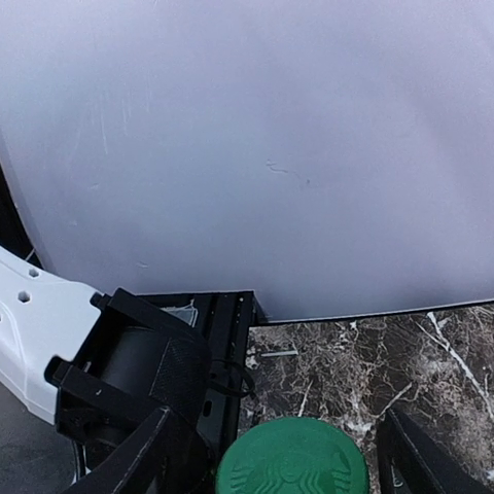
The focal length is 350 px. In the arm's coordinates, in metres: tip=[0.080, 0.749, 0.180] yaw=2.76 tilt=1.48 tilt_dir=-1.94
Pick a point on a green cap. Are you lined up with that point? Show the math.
Green cap: pixel (286, 455)
Where the gripper would land if lowered straight down: (279, 427)
Error right in the image ~ 0.002 m
Error up in the image ~ -0.011 m
Image right, in the arm's axes = (cos(yaw), sin(yaw)) = (cos(2.76), sin(2.76)) = (-0.928, 0.372)
Image up, in the arm's axes = (-sin(yaw), cos(yaw)) = (-0.372, -0.928)
Move = error right * image right + error up * image up = 0.002 * (-0.928, 0.372) + (-0.011) * (-0.372, -0.928) = (0.002, 0.011) m
Goal = tip + move = (0.080, 0.749) + (0.002, 0.011) = (0.082, 0.760) m
Length of the move = sqrt(0.002**2 + 0.011**2) = 0.011 m
Lined up (within 0.02 m)? 0.011 < 0.02, so yes
